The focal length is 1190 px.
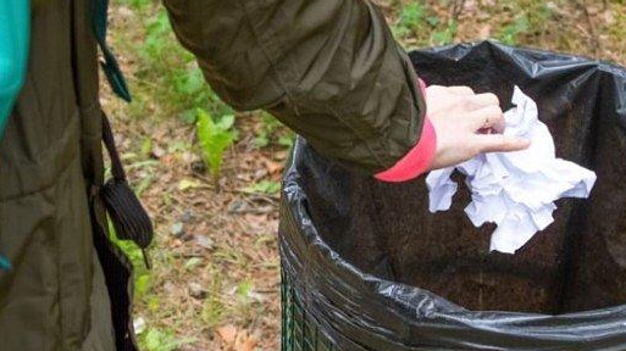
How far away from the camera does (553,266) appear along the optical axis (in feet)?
7.82

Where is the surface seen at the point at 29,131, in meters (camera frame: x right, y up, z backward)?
(-0.28, 0.04, -1.17)

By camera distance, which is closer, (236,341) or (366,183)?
(366,183)

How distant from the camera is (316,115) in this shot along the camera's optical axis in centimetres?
129

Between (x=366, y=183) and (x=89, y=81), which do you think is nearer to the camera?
(x=89, y=81)

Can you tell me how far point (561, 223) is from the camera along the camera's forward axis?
2.32 meters

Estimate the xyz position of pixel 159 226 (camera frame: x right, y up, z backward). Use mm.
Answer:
(-410, -135, -3159)

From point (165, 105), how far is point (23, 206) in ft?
7.67

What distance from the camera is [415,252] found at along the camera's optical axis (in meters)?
2.37

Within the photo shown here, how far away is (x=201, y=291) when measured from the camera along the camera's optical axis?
298 cm

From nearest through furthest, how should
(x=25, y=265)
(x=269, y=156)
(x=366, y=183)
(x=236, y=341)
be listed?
(x=25, y=265)
(x=366, y=183)
(x=236, y=341)
(x=269, y=156)

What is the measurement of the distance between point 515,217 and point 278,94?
828mm

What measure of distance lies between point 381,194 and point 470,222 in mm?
226

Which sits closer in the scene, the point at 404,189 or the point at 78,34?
the point at 78,34

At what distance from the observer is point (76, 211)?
1.27 m

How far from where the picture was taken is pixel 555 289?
7.92ft

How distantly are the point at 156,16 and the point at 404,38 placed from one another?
2.64 ft

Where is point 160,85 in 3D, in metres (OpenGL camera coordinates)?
(-0.46, 0.27, -3.56)

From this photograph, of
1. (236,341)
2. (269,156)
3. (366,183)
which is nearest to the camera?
(366,183)

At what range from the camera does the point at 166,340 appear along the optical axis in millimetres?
2836

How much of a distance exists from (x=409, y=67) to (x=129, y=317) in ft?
1.63

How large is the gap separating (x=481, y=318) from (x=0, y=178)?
66 cm

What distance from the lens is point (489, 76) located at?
219 cm
